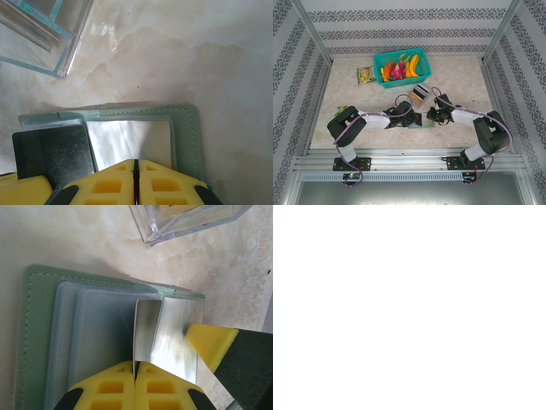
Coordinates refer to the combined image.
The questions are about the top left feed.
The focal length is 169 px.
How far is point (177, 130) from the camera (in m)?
0.085
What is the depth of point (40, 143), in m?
0.118
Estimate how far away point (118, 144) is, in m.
0.105
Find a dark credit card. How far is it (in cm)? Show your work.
Pixel: (51, 153)
Opposite edges: (49, 128), (58, 189)
Span in pixels = sqrt((58 - 49)^2 + (189 - 128)^2) = 62 px
True span: about 4.5 cm
Depth = focal length * true span / span in pixels = 169 * 4.5 / 62 = 12.3 cm
